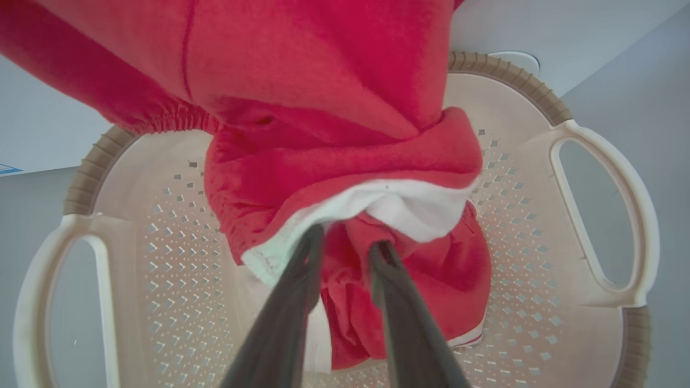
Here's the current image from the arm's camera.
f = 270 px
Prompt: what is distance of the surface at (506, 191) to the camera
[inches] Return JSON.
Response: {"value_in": 7.0}

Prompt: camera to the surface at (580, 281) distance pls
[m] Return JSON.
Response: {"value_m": 0.144}

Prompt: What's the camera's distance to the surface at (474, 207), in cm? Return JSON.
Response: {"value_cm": 19.8}

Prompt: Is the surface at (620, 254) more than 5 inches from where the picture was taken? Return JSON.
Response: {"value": true}

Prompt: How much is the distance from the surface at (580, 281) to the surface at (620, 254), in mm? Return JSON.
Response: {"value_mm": 240}

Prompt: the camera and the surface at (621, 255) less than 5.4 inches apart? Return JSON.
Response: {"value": false}

